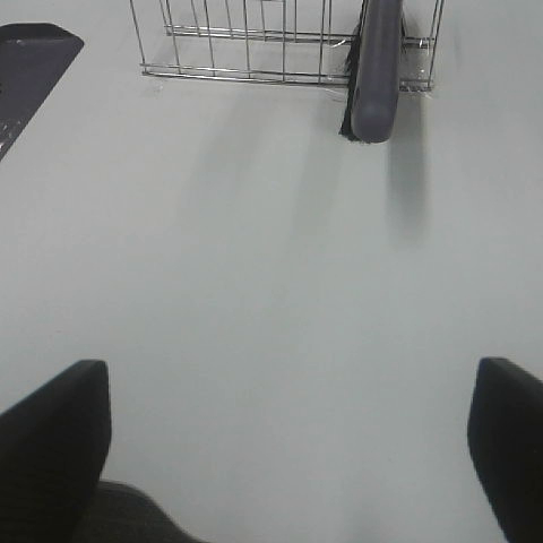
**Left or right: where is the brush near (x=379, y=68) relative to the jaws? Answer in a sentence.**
From the hand's current position, the brush near (x=379, y=68) is to the right.

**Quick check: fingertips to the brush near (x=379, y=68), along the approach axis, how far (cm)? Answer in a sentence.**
The forward offset of the brush near (x=379, y=68) from the gripper's fingertips along the gripper's pointing direction is 27.9 centimeters.

